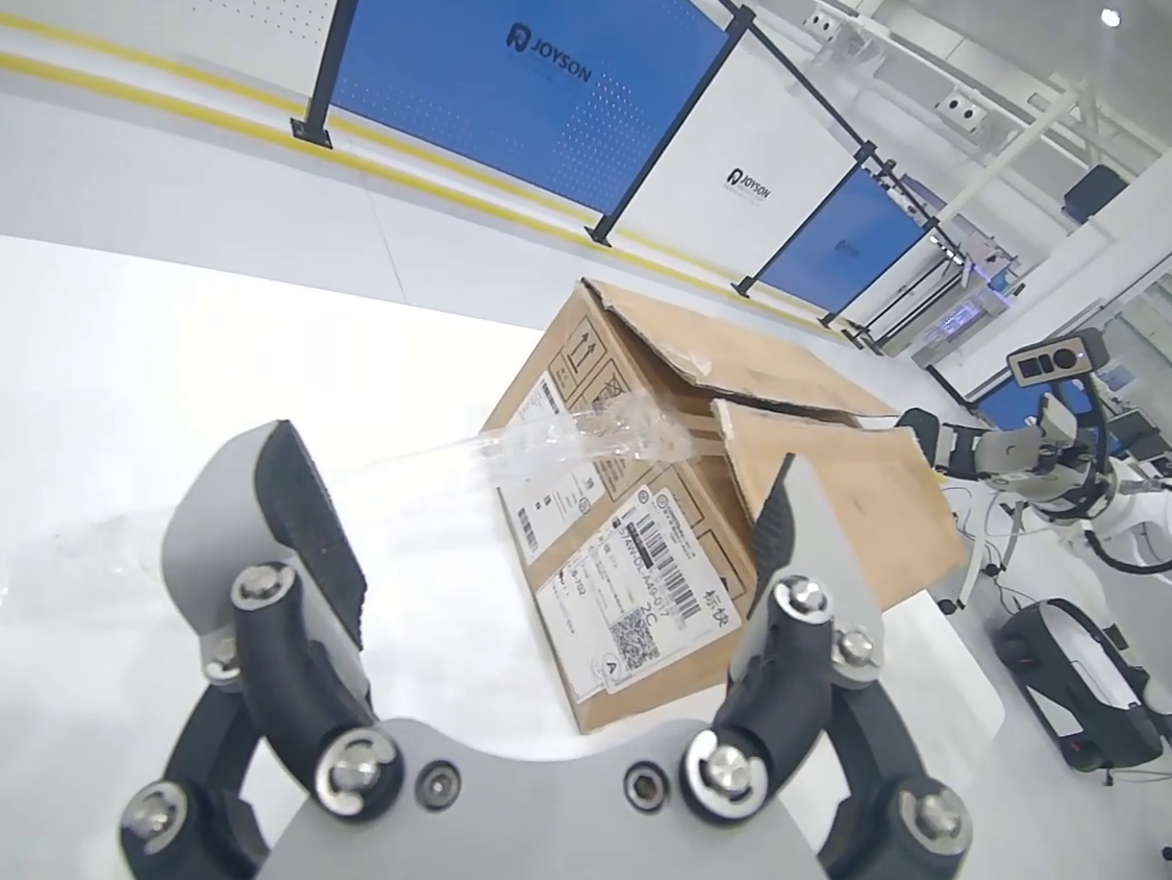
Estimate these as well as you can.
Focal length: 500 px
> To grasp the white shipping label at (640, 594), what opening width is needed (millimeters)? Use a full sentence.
The real width of the white shipping label at (640, 594) is roughly 78 millimeters.
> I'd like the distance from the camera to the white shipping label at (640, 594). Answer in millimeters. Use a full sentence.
In this image, the depth of the white shipping label at (640, 594) is roughly 267 millimeters.
